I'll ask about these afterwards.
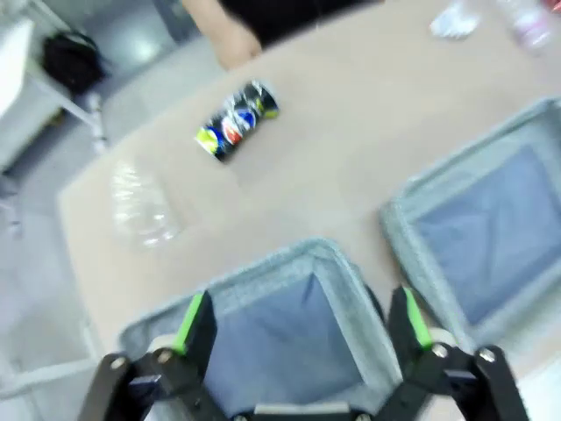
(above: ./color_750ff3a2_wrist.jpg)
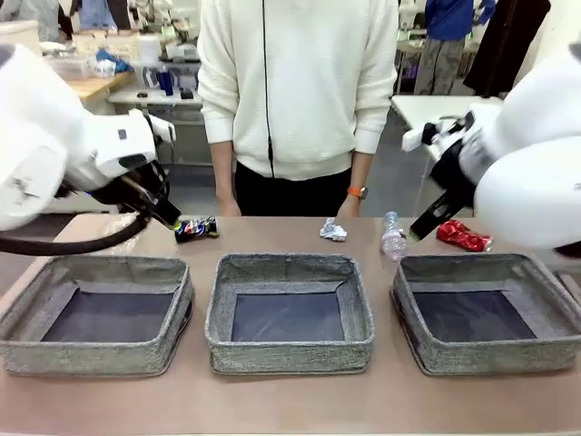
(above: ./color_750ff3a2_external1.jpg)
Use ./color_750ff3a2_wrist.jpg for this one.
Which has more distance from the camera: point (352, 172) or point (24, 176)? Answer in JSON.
{"answer": "point (24, 176)"}
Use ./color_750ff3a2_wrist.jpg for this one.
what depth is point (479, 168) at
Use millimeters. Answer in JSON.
{"answer_mm": 345}
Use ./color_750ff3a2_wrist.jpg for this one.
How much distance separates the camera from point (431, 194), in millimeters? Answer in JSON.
{"answer_mm": 349}
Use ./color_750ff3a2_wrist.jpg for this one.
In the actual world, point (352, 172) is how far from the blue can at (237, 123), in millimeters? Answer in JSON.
{"answer_mm": 155}
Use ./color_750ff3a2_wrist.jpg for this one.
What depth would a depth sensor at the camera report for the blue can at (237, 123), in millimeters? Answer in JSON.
{"answer_mm": 376}
